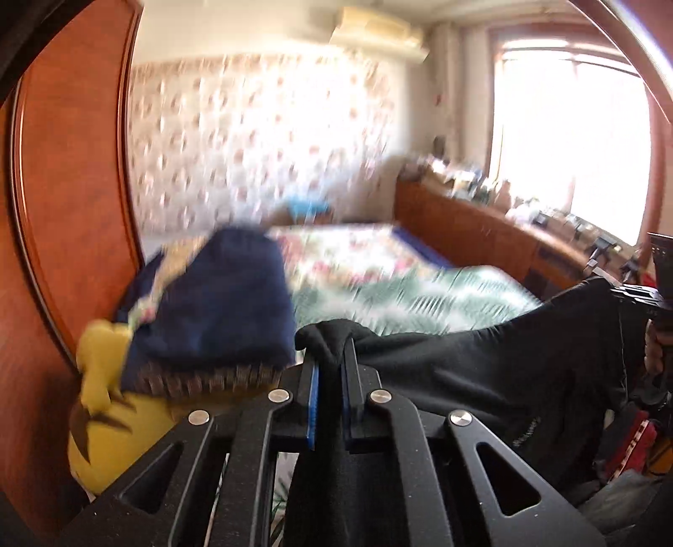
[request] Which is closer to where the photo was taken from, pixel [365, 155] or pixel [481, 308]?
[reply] pixel [481, 308]
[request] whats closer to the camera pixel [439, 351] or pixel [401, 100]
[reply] pixel [439, 351]
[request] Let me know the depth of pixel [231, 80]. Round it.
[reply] around 4 feet
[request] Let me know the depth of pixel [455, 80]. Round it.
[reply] around 5 feet
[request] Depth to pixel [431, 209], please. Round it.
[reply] around 6 feet
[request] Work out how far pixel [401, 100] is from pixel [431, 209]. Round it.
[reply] around 3 feet
